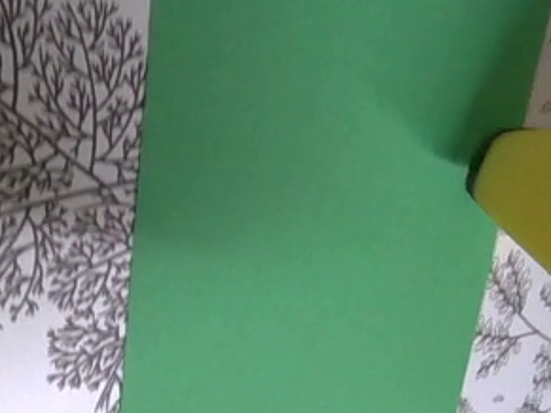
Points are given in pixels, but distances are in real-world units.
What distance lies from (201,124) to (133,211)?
0.019m

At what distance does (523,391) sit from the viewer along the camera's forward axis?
21.5 centimetres

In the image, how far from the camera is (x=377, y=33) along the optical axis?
14.7 centimetres

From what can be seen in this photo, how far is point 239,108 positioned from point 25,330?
5.2 centimetres

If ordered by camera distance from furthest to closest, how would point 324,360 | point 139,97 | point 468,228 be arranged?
point 468,228 > point 324,360 > point 139,97

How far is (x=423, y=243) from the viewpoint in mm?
170

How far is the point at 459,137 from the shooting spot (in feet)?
0.558

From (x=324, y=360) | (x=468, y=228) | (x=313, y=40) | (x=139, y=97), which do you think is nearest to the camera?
(x=139, y=97)

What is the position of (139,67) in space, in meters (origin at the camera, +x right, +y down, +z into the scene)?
(-0.021, -0.021, 0.116)

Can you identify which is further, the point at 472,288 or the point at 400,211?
the point at 472,288

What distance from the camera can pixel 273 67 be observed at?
0.133 m

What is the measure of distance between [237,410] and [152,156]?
2.19 inches

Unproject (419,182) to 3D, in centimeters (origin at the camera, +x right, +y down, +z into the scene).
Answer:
(3.0, -0.5, 16.5)

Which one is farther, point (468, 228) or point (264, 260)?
point (468, 228)

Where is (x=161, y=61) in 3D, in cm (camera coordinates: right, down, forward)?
(-1.8, -2.3, 11.8)

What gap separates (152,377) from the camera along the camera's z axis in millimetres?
129

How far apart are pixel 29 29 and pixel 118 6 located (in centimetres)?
1.5

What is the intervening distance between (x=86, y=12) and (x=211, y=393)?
0.073m

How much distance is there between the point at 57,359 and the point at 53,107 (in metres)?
0.041

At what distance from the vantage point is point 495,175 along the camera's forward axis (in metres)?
0.154

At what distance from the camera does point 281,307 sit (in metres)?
0.146

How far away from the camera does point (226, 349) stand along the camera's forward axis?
0.139 meters
